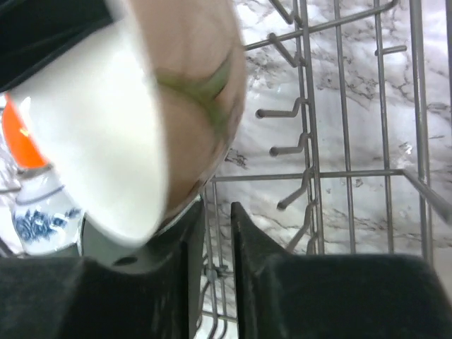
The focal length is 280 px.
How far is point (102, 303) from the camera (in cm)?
4.6
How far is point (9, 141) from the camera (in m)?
0.251
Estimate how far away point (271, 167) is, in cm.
27.0
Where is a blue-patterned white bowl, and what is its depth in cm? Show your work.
Pixel: (47, 219)
Edges: (32, 178), (61, 249)
Size in the image = sqrt((61 - 32)^2 + (249 - 178)^2) = 77 px
Actual size ≈ 6.9 cm
Distance from the camera = focal length * actual size / size in the image = 280 * 6.9 / 77 = 25.1 cm
